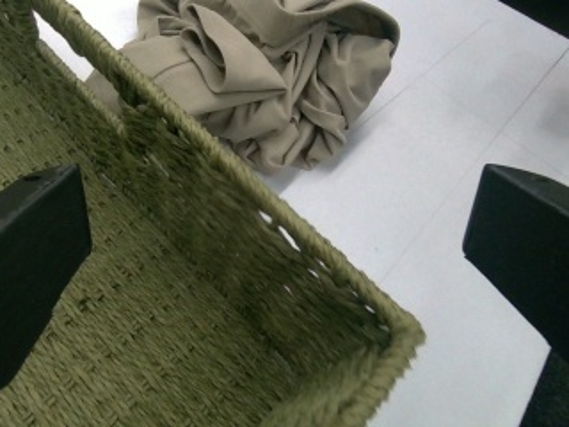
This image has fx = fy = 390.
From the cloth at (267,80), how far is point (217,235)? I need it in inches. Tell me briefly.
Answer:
4in or so.
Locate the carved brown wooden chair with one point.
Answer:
I'd need a view that shows the carved brown wooden chair, and this one doesn't.
